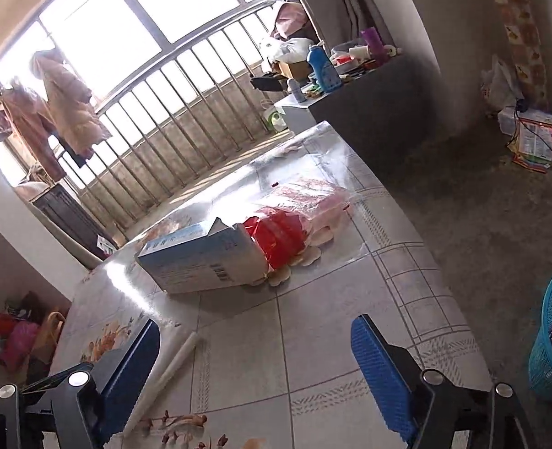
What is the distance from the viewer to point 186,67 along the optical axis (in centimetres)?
197.0

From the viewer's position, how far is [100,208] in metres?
2.37

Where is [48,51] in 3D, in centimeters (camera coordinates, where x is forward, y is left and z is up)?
(118.4, 151.4, 126.6)

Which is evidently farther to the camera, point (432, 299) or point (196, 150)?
point (196, 150)

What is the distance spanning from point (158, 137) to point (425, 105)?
204.2 cm

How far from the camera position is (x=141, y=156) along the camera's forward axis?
2.25 meters

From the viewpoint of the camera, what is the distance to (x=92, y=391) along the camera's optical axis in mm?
55

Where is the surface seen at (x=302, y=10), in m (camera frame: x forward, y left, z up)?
(1.272, -0.179, 1.234)

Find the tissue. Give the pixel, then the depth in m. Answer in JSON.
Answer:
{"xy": [164, 372], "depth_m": 0.255}

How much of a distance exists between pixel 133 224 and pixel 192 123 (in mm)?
1134

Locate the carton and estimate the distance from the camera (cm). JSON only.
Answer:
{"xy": [201, 262], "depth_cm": 29.7}

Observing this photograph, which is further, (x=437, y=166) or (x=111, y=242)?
(x=111, y=242)

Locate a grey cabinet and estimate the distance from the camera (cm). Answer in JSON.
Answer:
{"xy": [370, 101], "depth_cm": 103.2}

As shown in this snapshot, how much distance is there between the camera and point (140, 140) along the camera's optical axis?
2181 millimetres

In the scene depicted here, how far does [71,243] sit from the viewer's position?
4.381ft

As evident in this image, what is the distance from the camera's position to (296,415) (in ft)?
0.54

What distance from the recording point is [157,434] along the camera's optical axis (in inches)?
7.66

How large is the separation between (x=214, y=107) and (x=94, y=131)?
1030 mm

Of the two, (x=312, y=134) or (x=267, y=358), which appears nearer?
(x=267, y=358)

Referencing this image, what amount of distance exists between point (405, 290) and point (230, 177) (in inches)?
16.76
